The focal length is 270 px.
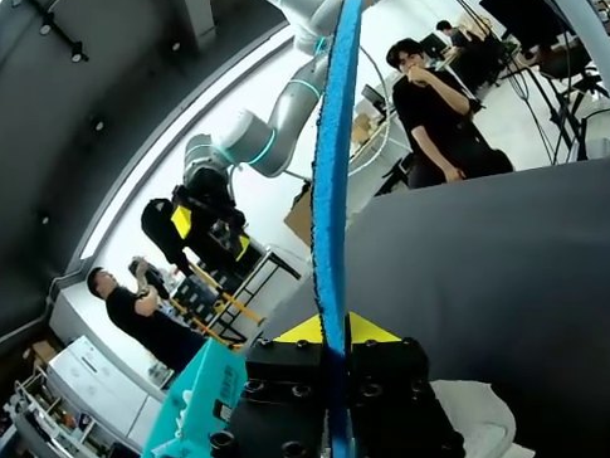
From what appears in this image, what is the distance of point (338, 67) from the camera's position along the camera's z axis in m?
0.071

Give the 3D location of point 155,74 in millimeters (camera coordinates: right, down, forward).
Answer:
(-1954, -1852, 2532)

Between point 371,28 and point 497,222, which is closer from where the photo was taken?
point 497,222

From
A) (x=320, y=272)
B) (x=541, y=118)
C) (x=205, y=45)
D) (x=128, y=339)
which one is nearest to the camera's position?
(x=320, y=272)

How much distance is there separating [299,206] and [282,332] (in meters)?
1.771

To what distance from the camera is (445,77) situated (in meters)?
1.201

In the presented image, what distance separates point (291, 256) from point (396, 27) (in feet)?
13.200

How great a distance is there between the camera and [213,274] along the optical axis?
8.937 ft

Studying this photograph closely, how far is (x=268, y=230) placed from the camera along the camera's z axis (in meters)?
3.177

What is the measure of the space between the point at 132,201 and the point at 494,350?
379.1 centimetres

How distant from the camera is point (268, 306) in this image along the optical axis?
128.76 inches

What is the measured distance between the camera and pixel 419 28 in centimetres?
331.7

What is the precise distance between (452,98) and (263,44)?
2671mm

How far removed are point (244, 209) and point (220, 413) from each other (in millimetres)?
2851

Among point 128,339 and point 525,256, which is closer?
point 525,256

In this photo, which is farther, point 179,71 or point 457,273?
point 179,71

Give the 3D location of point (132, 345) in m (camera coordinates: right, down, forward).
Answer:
(-2.363, 1.575, 2.778)

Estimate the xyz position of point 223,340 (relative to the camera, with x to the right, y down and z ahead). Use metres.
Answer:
(-0.952, 1.260, 2.742)

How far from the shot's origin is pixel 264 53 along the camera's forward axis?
9.577 feet

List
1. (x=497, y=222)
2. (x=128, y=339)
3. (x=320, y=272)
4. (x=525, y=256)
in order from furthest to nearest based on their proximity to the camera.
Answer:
(x=128, y=339)
(x=497, y=222)
(x=525, y=256)
(x=320, y=272)

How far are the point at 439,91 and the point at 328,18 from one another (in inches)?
46.50

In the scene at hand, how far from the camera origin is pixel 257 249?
2760 millimetres

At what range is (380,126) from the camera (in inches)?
111.84
